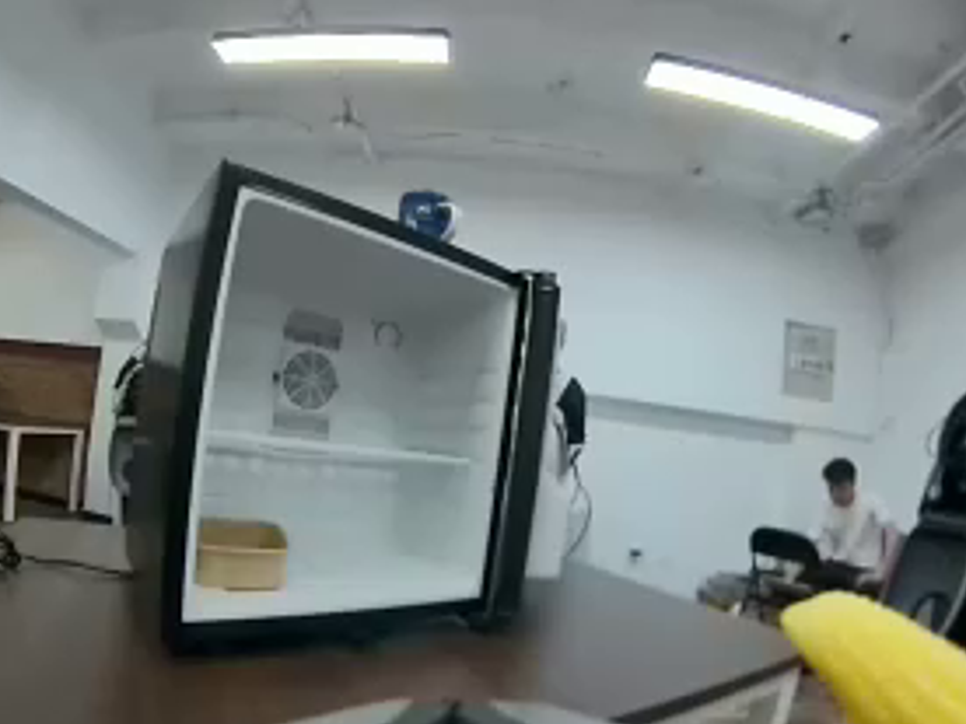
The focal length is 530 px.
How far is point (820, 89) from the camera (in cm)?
240.1
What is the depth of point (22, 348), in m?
3.60
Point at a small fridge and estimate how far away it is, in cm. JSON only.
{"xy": [344, 379], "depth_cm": 80.1}
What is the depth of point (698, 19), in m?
2.23
